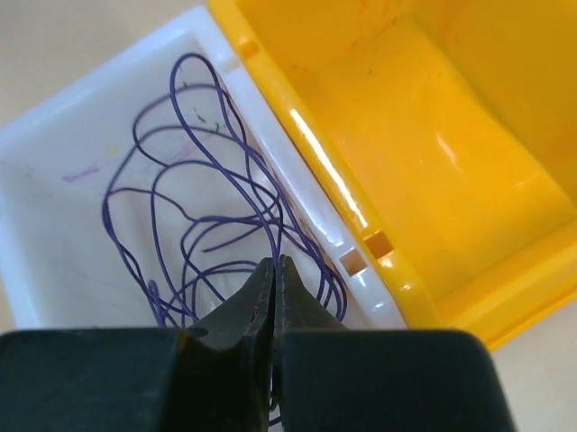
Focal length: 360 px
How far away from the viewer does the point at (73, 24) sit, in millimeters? Somewhere near 266 mm.
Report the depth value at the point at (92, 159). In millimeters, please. Depth: 178 mm.
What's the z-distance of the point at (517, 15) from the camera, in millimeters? About 148 mm from the camera.
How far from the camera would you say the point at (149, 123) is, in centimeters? I'd say 17.7 cm.
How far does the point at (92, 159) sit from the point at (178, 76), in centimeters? Close to 6.4 cm.
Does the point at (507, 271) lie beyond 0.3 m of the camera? nope
